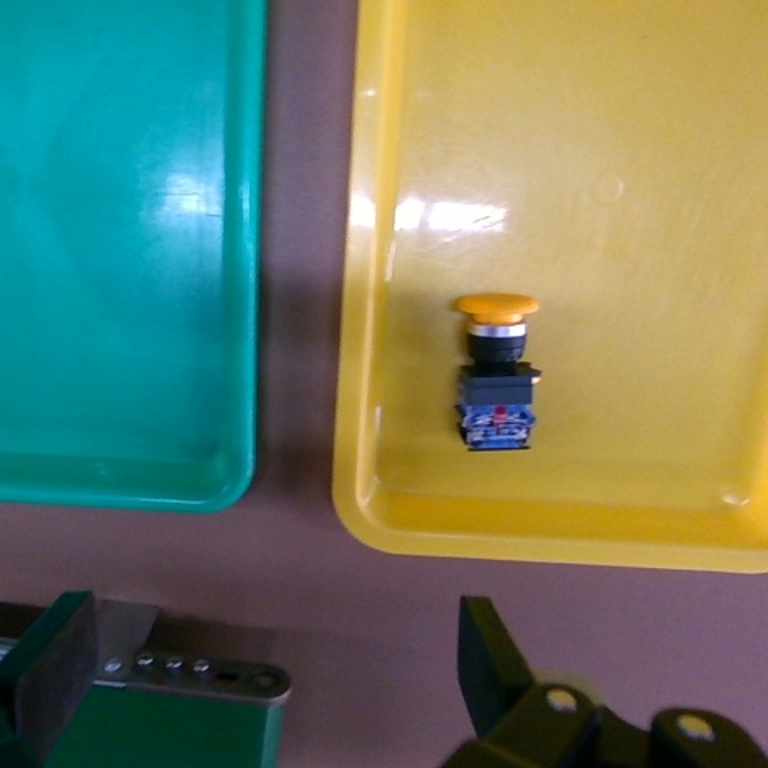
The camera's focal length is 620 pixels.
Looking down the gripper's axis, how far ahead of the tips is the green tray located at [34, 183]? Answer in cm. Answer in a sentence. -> To be level with the green tray located at [34, 183], the gripper must still advance 17.7 cm.
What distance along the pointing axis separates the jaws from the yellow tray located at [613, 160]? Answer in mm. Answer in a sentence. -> To be level with the yellow tray located at [613, 160], the gripper must still advance 166 mm.
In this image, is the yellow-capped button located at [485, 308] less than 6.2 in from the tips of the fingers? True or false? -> false
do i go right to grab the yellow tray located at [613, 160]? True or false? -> true
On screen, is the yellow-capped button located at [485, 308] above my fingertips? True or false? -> True.
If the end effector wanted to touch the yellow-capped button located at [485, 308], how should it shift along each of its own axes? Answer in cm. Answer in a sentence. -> In gripper coordinates, the offset from the fingertips to the yellow-capped button located at [485, 308] is 9.3 cm to the right, 8.2 cm up and 15.6 cm forward.
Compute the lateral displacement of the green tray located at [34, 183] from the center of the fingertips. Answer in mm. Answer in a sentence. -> Compared with the fingertips, the green tray located at [34, 183] sits off to the side by 139 mm to the left.
